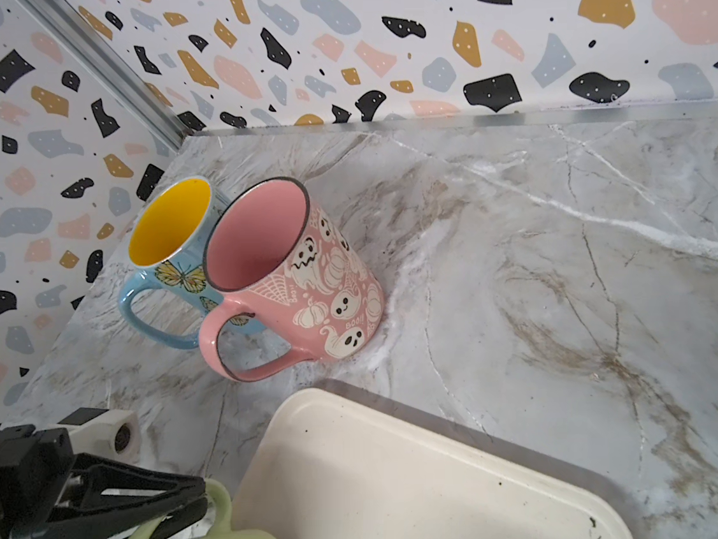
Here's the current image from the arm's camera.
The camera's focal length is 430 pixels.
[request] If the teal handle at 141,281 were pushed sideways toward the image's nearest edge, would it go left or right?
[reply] left
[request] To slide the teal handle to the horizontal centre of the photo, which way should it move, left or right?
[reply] right
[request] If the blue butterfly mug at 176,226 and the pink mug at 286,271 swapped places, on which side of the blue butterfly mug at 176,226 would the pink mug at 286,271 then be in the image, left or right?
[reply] left
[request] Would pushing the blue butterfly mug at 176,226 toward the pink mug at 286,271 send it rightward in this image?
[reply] yes
